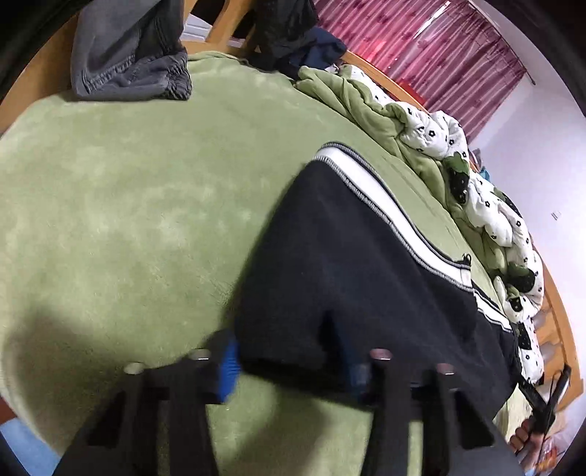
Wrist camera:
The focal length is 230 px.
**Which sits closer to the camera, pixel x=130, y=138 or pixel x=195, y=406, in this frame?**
Pixel x=195, y=406

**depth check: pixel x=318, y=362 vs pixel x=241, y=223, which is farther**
Pixel x=241, y=223

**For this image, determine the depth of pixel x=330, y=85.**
60.6 centimetres

